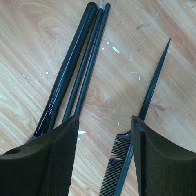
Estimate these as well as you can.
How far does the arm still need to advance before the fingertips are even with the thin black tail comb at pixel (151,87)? 4.6 cm
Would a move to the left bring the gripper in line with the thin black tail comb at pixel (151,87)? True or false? false
